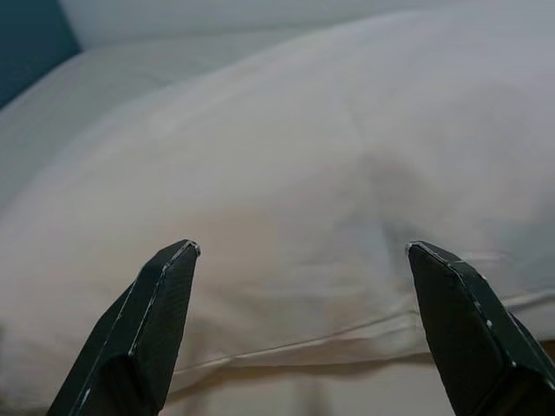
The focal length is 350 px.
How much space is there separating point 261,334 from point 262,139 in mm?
106

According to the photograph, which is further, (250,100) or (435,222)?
(250,100)

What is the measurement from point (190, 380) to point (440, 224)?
0.561 ft

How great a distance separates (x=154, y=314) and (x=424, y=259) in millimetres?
73

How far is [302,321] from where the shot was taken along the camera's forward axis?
0.182m

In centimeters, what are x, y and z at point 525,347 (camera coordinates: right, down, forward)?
(4.6, 2.7, 6.6)

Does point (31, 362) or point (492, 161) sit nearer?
point (492, 161)

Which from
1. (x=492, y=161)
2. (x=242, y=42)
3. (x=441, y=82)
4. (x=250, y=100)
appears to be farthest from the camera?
(x=242, y=42)

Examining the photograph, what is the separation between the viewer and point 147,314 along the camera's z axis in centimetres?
7.3

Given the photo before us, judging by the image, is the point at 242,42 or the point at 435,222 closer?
the point at 435,222

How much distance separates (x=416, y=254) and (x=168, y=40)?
39.38 inches

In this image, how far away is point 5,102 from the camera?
2.670ft

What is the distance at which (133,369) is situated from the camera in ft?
0.218

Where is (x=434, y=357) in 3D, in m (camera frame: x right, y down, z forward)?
(0.039, 0.038, 0.089)

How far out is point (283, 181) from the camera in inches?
6.93

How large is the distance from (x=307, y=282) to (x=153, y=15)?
3.133 feet

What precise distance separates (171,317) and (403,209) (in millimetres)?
118

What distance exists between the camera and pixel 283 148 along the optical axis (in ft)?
0.611

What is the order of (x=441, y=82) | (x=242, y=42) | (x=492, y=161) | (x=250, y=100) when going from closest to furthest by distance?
(x=492, y=161) < (x=441, y=82) < (x=250, y=100) < (x=242, y=42)

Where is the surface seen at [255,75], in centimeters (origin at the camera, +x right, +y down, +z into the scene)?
(-1.8, -9.7, 26.0)

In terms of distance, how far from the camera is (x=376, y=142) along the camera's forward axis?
0.569ft

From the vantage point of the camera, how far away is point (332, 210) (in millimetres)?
169

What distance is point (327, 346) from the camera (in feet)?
0.626
